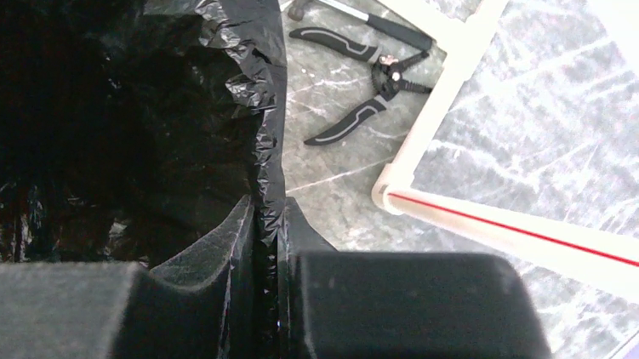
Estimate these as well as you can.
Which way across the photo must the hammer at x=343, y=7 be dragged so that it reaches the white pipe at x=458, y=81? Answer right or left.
Right.
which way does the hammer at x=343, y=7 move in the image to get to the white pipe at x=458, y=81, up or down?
Down.
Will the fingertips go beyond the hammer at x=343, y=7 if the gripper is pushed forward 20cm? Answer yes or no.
No.
